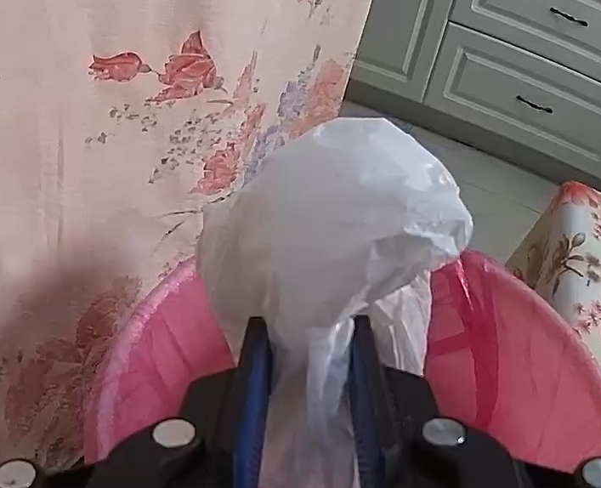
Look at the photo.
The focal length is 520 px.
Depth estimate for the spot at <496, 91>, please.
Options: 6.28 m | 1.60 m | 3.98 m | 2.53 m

1.60 m

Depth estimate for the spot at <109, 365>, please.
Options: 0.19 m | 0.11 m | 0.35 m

0.19 m

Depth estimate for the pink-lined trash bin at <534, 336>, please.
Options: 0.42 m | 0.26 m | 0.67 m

0.26 m

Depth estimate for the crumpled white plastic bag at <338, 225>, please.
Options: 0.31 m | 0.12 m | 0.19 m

0.12 m

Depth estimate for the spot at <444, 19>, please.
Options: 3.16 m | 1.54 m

1.54 m

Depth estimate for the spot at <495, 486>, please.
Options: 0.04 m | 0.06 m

0.06 m

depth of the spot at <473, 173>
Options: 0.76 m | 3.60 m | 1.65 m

1.65 m

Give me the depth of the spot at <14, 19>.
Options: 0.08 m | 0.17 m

0.17 m

